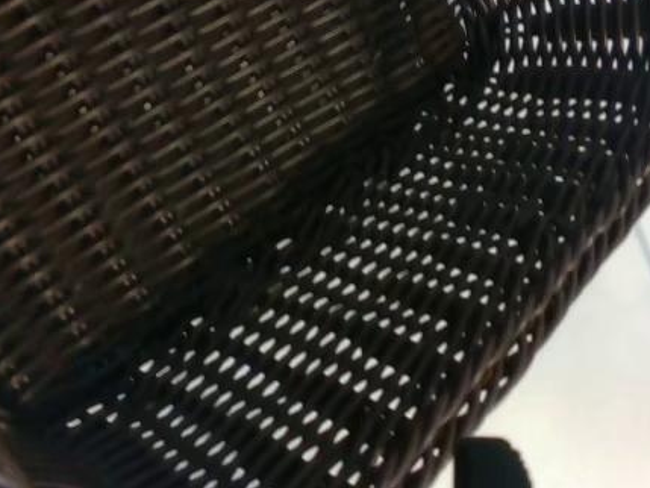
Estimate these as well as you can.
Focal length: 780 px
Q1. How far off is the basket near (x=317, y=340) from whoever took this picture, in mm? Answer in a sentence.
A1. It's about 171 mm away.

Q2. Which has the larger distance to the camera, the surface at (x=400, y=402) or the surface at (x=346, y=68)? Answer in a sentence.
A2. That would be the surface at (x=346, y=68).

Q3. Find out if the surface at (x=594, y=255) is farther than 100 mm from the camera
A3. yep

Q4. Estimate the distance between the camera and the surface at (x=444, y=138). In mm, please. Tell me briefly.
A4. Approximately 208 mm.

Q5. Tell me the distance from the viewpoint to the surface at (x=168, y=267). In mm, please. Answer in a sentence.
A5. It's about 180 mm away.

